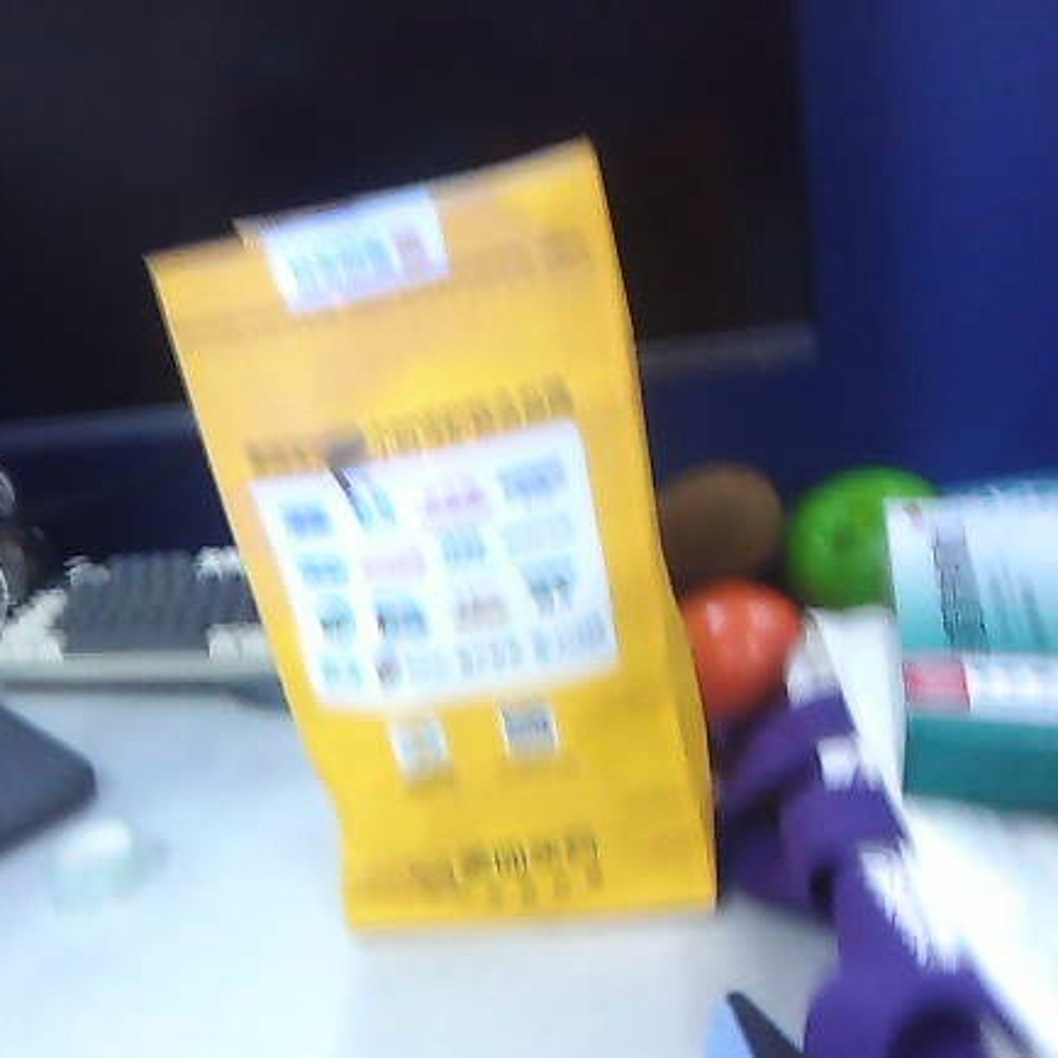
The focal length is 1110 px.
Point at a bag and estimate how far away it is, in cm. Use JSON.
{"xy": [410, 359], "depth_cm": 35.5}
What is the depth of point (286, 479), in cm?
38.0
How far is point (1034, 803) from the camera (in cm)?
35.7
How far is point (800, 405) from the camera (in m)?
0.678
